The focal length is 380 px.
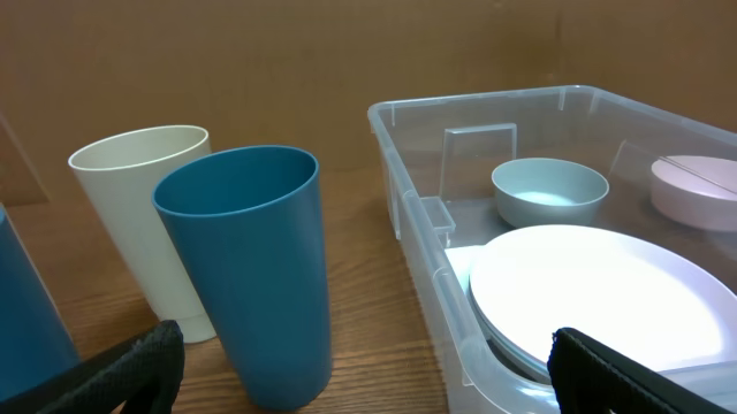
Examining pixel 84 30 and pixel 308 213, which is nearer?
pixel 308 213

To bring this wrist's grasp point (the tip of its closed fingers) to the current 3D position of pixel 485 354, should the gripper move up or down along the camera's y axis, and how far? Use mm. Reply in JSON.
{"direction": "down", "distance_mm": 20}

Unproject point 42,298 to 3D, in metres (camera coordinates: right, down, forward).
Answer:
(-0.183, 0.050, 0.206)

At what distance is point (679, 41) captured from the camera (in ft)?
1.957

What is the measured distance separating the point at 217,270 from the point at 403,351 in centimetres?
17.3

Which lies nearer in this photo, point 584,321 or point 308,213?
point 308,213

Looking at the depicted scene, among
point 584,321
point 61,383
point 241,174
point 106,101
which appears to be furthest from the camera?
point 106,101

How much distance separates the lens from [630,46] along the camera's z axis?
0.591 m

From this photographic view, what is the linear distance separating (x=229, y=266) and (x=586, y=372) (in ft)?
0.515

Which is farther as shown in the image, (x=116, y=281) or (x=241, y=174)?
(x=116, y=281)

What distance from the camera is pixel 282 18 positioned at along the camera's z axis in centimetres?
51.1

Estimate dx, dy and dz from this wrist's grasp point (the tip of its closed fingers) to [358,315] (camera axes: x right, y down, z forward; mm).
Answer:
(-10, 63, 241)

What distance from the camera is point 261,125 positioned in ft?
1.894

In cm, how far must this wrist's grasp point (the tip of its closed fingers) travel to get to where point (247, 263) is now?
10.9

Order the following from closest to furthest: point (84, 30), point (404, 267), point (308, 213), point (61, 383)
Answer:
point (61, 383) → point (308, 213) → point (404, 267) → point (84, 30)

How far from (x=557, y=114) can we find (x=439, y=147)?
153 mm

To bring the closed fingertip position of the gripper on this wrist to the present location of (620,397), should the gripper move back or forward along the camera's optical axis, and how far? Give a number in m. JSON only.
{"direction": "back", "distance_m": 0.025}

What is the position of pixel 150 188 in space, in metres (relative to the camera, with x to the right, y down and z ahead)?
(-0.142, -0.013, 0.239)

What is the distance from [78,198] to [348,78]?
18.60 inches

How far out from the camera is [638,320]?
28.0 centimetres

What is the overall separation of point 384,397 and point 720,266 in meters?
0.302

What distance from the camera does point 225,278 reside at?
19.0 centimetres

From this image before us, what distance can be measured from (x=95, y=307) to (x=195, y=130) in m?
0.222

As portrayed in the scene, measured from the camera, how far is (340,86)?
56.4 cm

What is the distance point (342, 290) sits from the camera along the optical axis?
0.367m

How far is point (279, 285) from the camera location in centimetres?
20.0

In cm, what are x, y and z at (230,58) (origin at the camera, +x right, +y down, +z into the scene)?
(-19.7, -21.3, 52.6)
